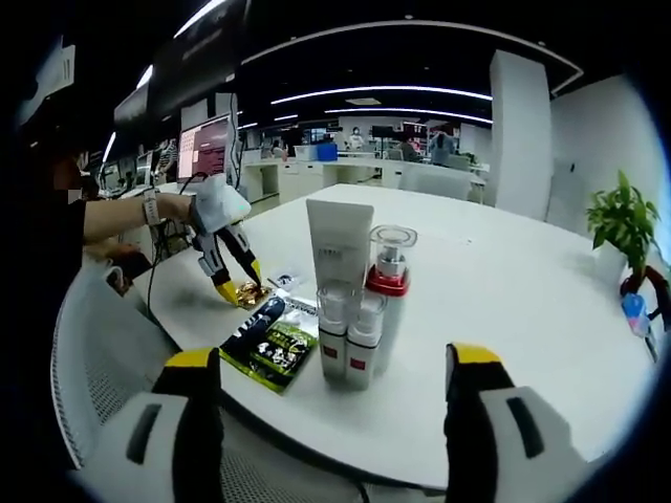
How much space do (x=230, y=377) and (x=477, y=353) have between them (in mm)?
258

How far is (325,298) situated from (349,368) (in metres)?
0.08

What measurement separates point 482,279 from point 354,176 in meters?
3.43

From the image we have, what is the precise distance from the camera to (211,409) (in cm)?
5.7

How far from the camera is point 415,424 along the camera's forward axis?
16.0cm

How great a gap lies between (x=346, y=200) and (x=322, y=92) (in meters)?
4.77

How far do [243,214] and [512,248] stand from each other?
69.3 cm

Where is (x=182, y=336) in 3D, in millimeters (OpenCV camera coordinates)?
(-231, 133, 262)

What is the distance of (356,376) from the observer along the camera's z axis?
0.20 m

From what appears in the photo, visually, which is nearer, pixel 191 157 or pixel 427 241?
pixel 427 241

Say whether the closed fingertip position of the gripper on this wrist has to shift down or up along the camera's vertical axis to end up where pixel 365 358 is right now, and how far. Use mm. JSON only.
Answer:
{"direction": "down", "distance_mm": 42}

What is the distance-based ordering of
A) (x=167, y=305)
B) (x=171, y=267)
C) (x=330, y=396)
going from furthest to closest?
(x=171, y=267) → (x=167, y=305) → (x=330, y=396)

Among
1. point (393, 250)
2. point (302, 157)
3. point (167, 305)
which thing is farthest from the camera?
point (302, 157)

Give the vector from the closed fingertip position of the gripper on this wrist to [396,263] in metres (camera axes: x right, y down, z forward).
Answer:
(0.040, -0.045, 0.045)

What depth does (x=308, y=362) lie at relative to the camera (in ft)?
0.80

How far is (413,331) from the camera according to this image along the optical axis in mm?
282

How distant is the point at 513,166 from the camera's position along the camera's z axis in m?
1.75

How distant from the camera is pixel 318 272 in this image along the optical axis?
0.21 metres

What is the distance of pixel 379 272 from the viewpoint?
0.18m

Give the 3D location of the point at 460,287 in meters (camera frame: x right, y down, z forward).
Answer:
(0.241, 0.070, 0.363)

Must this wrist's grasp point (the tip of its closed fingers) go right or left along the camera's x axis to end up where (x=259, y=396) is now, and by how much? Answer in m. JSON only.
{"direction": "left", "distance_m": 0.093}

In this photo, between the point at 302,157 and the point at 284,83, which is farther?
the point at 284,83

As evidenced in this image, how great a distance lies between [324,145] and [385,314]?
3.04 meters

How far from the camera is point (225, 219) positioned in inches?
10.74

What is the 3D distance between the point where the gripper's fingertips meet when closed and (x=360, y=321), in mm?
40

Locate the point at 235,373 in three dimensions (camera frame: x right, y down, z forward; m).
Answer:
(-0.120, 0.151, 0.221)

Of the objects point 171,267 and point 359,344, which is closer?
point 359,344
